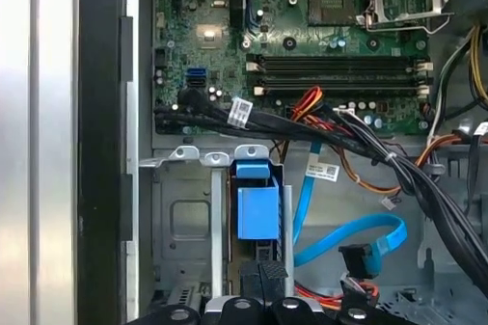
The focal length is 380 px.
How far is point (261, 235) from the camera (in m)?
0.19
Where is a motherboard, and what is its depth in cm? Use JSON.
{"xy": [274, 9], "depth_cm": 34.2}
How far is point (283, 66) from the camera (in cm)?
33.1
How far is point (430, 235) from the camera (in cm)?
29.3
